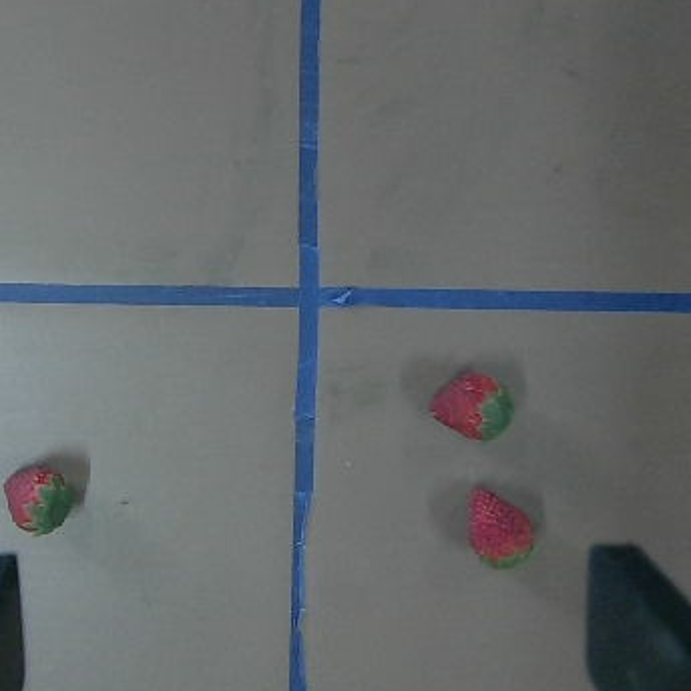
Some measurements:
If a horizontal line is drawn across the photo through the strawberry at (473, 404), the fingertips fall below it.
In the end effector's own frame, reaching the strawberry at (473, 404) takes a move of 0.103 meters to the right, 0.054 meters down and 0.287 meters forward.
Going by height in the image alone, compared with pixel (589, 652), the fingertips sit higher.
